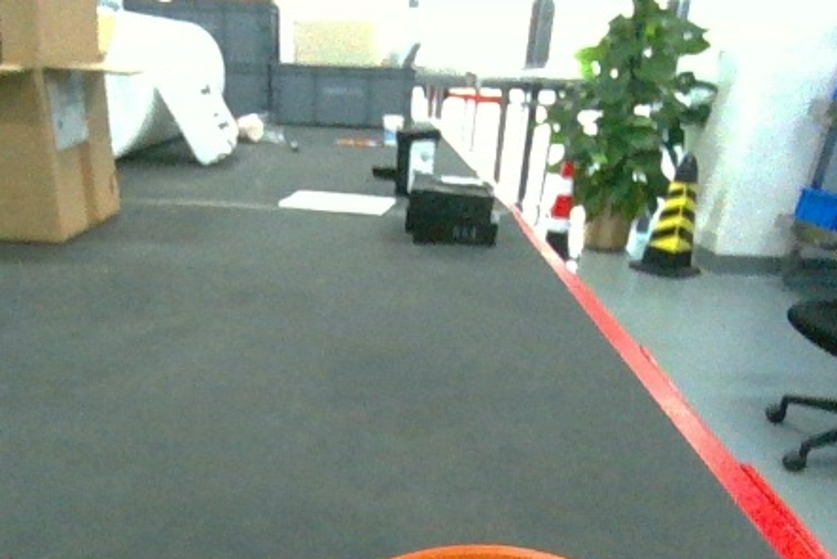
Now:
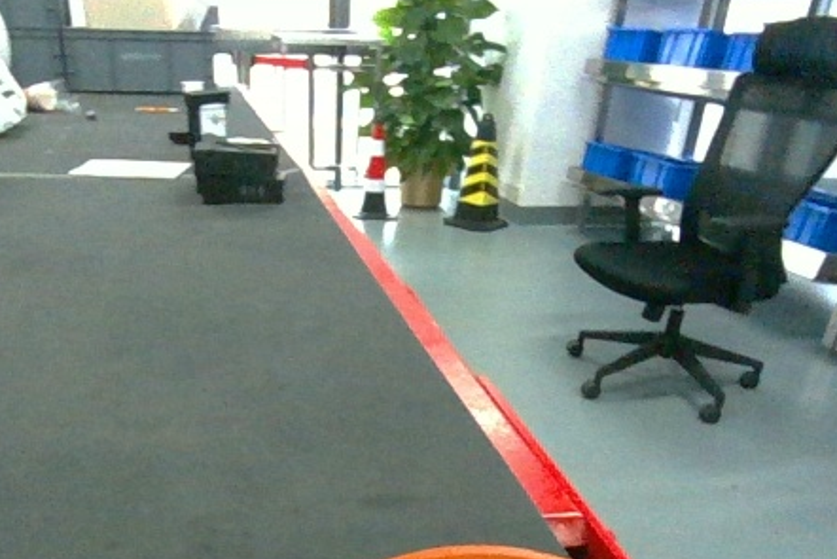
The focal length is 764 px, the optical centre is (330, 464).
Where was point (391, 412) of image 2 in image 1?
[645, 497]
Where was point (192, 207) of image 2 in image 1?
[401, 246]
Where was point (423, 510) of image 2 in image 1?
out of view
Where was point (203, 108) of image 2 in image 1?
[414, 146]
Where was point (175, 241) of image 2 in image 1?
[389, 282]
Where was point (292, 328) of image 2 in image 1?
[521, 388]
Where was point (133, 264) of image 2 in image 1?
[349, 303]
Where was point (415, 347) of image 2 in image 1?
[661, 422]
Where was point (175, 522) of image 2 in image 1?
out of view
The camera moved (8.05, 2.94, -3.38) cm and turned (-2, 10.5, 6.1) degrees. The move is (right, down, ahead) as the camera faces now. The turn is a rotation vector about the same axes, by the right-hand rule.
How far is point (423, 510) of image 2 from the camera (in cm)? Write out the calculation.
Same point in image 1: out of view, so can't triangulate
Depth ≈ 52.6 cm
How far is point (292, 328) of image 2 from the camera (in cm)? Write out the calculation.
Same point in image 1: (521, 388)
Lens distortion: small
Corrected for the turn = (521, 388) rotated by (2, -10.5, -6.1) degrees = (368, 351)
Disparity in x = 368 − 292 = 76 px
Pixels from centre = 368 − 330 = 38 px
Depth = (focal length × move right − pixels from centre × move ahead) ÷ disparity = (764 × 8.05 − 38 × (-3.38)) ÷ 76 = (6150.2 − (-128.44)) ÷ 76 = 6278.64 ÷ 76 = 82.6 cm
